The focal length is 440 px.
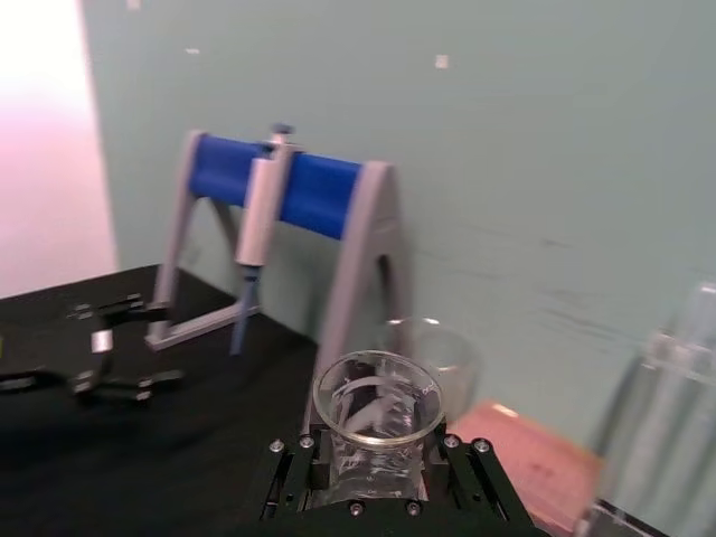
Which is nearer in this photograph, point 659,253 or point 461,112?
point 659,253

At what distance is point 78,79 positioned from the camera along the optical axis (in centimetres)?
88.1

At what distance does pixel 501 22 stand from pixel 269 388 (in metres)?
0.433

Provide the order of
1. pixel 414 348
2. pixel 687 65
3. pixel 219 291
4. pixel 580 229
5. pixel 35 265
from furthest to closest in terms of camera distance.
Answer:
1. pixel 35 265
2. pixel 219 291
3. pixel 414 348
4. pixel 580 229
5. pixel 687 65

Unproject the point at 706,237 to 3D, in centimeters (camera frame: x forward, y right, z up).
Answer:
(30.3, 24.4, 2.2)

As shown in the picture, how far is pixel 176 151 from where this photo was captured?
0.749 meters

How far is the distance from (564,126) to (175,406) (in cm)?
45.8

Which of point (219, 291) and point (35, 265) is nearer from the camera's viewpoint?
point (219, 291)

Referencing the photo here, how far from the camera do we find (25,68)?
0.818m

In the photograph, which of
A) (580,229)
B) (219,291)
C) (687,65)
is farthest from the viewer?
(219,291)

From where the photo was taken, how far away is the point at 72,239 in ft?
3.194

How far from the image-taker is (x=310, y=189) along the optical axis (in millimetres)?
411

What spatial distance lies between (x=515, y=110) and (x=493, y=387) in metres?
0.264

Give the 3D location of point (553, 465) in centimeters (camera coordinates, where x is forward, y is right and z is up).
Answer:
(36.0, 16.3, -16.2)

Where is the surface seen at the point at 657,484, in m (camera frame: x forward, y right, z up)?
(0.359, 0.249, -0.178)

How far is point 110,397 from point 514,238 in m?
0.356

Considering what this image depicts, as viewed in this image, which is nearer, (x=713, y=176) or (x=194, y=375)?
(x=713, y=176)

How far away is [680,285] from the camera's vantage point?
32.0 cm

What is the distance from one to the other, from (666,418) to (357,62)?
0.431m

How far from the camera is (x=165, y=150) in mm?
774

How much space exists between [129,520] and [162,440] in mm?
87

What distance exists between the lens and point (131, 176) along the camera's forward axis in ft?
2.915

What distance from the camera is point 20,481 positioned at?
36.6 centimetres
